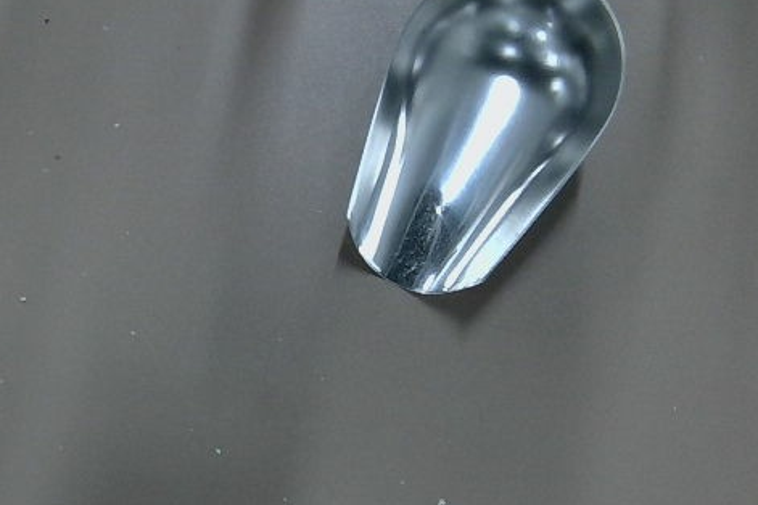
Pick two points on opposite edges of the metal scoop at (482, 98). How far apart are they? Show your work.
Physical span ≈ 9.4 cm
Endpoints: (400, 43), (579, 163)
Apparent span = √((579 − 400)² + (163 − 43)²) = 216 px
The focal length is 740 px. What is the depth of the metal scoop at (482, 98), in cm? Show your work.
Distance = focal length × physical span / apparent span = 740 × 9.4 / 216 = 32.2 cm
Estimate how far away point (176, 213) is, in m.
0.359
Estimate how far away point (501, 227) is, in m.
0.325
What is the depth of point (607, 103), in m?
0.315
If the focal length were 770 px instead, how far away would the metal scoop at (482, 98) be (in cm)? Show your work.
Distance = focal length × physical span / apparent span = 770 × 9.4 / 216 = 33.5 cm
